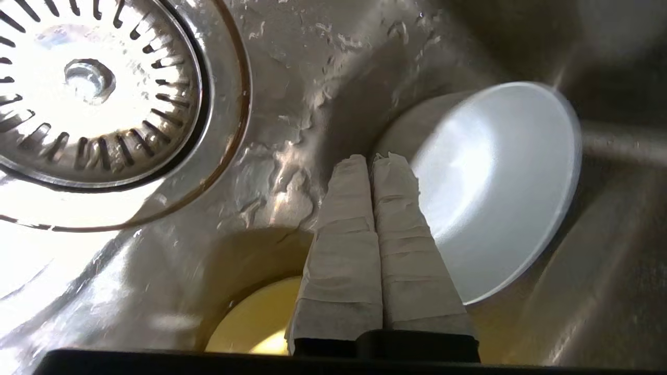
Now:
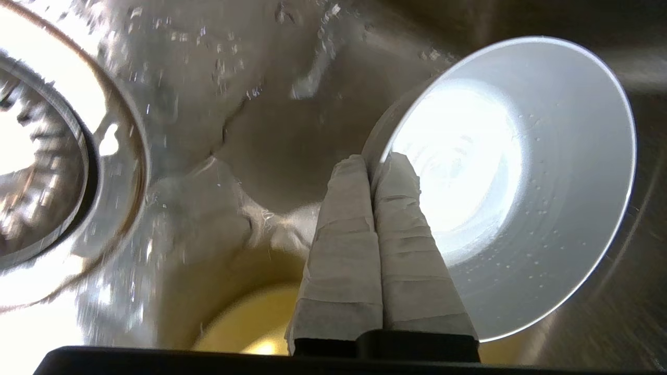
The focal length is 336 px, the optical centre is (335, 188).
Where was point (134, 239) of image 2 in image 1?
[212, 192]
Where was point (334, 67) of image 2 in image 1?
[420, 85]
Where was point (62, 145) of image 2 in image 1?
[183, 92]
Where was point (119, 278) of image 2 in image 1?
[189, 226]
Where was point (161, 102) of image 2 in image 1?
[274, 76]
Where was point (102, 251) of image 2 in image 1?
[184, 197]
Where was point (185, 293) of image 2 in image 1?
[238, 256]
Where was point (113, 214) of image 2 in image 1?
[203, 165]
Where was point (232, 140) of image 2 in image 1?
[319, 127]
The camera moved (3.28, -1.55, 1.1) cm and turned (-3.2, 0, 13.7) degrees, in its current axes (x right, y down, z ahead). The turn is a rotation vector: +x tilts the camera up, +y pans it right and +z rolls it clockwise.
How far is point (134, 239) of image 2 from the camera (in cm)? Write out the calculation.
Same point in image 1: (212, 192)
Lens distortion: small
With the camera's turn undone = (212, 192) rotated by (3.2, 0, -13.7) degrees = (214, 202)
Parallax in x = 214 - 134 = 80 px
Pixels from centre = 214 - 335 = -121 px
Depth = (focal length * move right - pixels from centre * move ahead) / parallax = (336 * 3.28 - (-121) * 1.1) / 80 = (1102.08 - (-133.1)) / 80 = 1235.18 / 80 = 15.4 cm
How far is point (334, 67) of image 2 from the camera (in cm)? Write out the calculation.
Same point in image 1: (420, 85)
Lens distortion: small
With the camera's turn undone = (420, 85) rotated by (3.2, 0, -13.7) degrees = (392, 47)
Parallax in x = 392 - 334 = 58 px
Pixels from centre = 392 - 335 = 57 px
Depth = (focal length * move right - pixels from centre * move ahead) / parallax = (336 * 3.28 - 57 * 1.1) / 58 = (1102.08 - 62.7) / 58 = 1039.38 / 58 = 17.9 cm
